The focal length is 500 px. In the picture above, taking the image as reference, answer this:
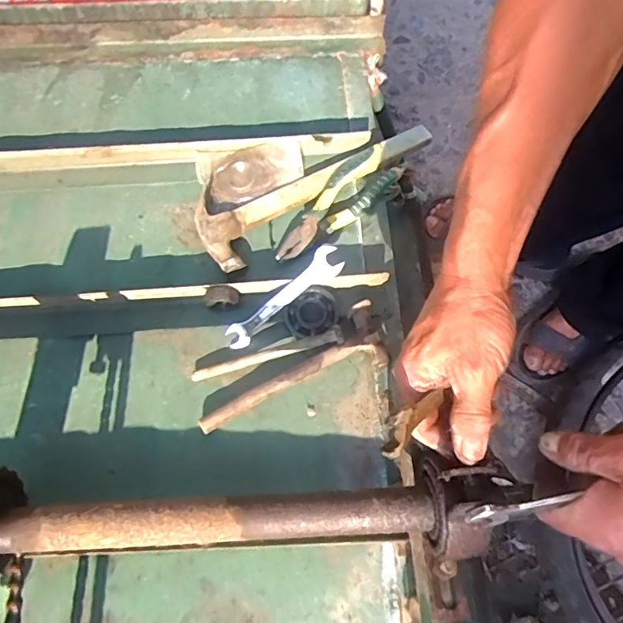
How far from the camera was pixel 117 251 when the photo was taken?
60.4cm

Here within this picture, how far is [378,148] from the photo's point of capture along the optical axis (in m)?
0.63

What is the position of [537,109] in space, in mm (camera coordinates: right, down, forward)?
(136, -122, 302)

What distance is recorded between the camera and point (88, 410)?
0.53 meters

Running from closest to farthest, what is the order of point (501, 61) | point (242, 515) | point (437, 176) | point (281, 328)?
point (501, 61), point (242, 515), point (281, 328), point (437, 176)

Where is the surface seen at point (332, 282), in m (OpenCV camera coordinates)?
(0.023, -0.032, 0.558)

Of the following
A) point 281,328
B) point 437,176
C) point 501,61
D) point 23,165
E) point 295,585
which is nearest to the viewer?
point 501,61

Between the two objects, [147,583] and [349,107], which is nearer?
[147,583]

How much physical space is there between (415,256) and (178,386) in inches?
20.84

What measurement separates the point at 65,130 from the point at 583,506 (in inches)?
28.32

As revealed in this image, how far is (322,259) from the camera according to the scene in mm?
542

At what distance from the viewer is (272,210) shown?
611 mm

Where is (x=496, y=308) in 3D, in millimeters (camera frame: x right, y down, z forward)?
(116, -2, 315)

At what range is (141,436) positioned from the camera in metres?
0.51

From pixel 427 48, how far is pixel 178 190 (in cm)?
67.8

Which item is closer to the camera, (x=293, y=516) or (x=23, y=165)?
(x=293, y=516)

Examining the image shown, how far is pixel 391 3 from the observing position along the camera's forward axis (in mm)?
1051

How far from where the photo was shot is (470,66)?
1.01 meters

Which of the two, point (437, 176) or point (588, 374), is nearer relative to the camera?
point (588, 374)

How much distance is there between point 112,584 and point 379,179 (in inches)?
20.43

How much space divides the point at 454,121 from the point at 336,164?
489mm

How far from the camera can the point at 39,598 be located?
0.46 metres

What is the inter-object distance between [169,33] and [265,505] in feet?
2.25
